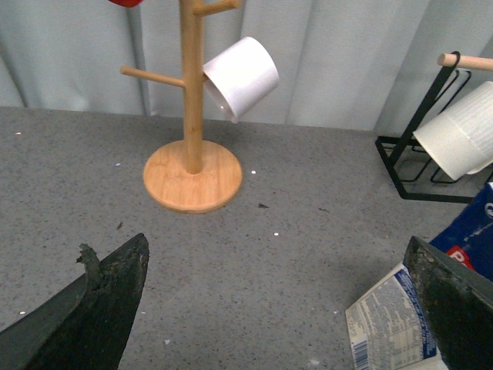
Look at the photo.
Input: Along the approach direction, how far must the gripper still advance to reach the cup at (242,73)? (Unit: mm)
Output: roughly 254 millimeters
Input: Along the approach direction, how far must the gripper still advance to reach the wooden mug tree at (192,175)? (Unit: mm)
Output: roughly 280 millimeters
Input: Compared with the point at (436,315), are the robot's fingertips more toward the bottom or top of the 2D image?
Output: top
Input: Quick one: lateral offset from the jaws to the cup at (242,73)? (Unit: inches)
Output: left 0.5 inches
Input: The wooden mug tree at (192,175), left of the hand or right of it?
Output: left
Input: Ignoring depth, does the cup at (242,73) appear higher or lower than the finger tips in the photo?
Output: higher
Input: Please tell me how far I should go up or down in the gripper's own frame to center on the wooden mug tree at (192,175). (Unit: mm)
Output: down 118 millimeters
